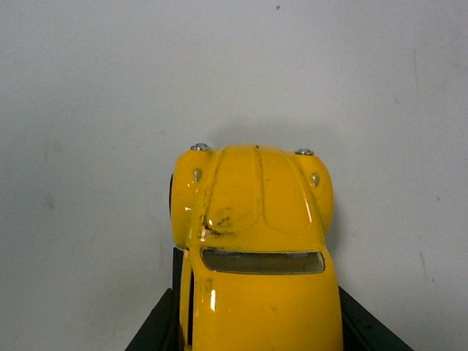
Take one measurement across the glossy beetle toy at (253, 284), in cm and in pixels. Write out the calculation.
Physical size ≈ 3.6 cm
Endpoints: (181, 284), (336, 284)
Size in the image = 336 − 181 = 155 px
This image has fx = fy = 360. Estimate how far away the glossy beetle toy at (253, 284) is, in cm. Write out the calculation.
Distance = focal length × physical size ÷ size in the image = 360 × 3.6 ÷ 155 = 8.4 cm
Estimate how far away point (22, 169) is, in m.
0.130
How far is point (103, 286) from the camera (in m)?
0.122
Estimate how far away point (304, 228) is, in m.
0.090
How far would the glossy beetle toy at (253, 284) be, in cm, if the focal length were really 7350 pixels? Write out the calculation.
Distance = focal length × physical size ÷ size in the image = 7350 × 3.6 ÷ 155 = 170.7 cm
